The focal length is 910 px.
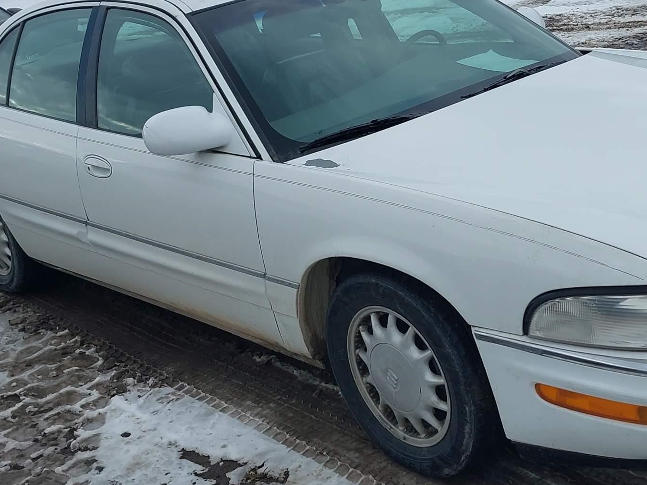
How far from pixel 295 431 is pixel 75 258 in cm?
147

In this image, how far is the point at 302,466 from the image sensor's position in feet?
10.2

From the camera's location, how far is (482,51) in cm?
357

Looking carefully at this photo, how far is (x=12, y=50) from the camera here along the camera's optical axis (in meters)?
4.53

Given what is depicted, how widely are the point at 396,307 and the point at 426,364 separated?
19 cm

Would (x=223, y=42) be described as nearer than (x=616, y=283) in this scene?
No

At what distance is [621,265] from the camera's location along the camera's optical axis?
7.05 feet

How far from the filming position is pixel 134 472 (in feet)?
10.7

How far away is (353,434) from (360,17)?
160 centimetres

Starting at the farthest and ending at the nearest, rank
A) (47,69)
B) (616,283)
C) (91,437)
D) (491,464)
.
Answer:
(47,69), (91,437), (491,464), (616,283)

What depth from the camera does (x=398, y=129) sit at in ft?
9.81

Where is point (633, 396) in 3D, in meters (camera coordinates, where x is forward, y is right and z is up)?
(2.17, 0.76, -0.38)

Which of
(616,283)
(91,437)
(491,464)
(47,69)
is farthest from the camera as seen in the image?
(47,69)

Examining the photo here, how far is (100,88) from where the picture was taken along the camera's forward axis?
381 centimetres

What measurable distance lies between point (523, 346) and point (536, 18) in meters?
2.26

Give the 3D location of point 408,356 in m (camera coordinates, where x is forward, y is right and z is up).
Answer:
(2.72, 0.25, -0.34)

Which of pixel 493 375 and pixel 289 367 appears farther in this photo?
pixel 289 367

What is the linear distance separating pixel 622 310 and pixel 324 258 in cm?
98

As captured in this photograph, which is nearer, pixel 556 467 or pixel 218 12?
pixel 556 467

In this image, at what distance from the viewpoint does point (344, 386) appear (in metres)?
3.06

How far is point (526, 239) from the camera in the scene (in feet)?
7.50

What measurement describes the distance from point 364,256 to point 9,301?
9.79 feet

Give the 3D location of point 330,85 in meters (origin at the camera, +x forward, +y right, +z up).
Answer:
(3.24, 0.03, 0.56)
